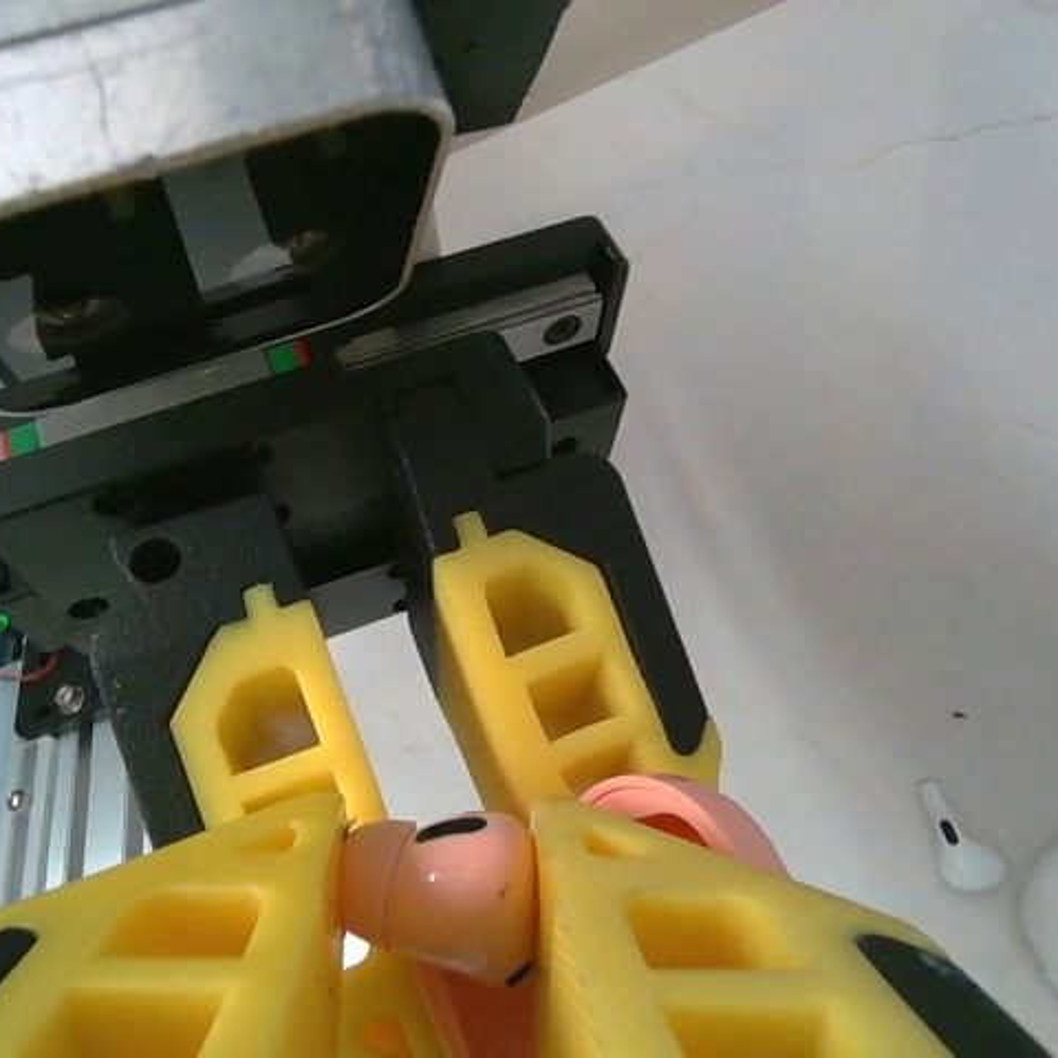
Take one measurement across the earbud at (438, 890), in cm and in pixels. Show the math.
Actual size: about 1.3 cm
Edges: (438, 823), (438, 966)
Size in pixels = 966 - 823 = 143 px
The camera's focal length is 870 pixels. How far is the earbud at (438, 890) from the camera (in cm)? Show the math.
Distance = focal length * actual size / size in pixels = 870 * 1.3 / 143 = 7.9 cm
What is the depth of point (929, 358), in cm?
35.9
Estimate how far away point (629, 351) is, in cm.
42.3
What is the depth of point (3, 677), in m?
0.441
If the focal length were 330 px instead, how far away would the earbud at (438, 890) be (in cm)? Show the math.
Distance = focal length * actual size / size in pixels = 330 * 1.3 / 143 = 3.0 cm
